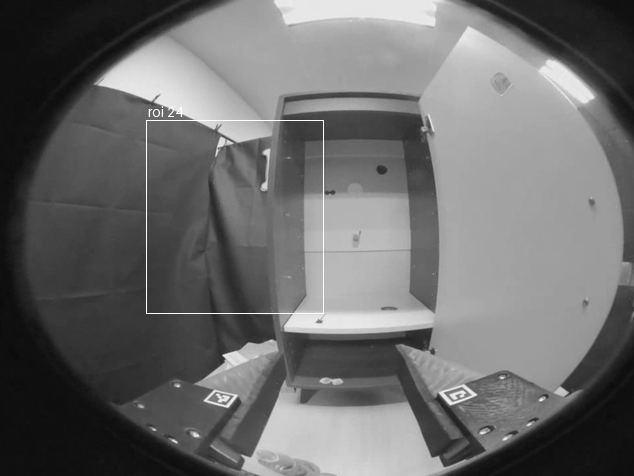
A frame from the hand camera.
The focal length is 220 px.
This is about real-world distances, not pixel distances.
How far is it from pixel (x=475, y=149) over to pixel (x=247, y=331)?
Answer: Somewhere around 1332 mm.
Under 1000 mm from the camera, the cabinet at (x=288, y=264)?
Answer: yep
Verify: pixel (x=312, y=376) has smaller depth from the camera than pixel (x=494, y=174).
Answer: nope
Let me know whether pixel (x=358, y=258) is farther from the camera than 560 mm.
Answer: yep
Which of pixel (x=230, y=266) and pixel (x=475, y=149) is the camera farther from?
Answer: Pixel (x=230, y=266) is more distant.
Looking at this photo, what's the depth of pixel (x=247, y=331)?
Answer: Around 1085 mm.
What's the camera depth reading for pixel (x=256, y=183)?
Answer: Close to 1157 mm.
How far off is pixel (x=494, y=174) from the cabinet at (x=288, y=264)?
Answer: approx 507 mm
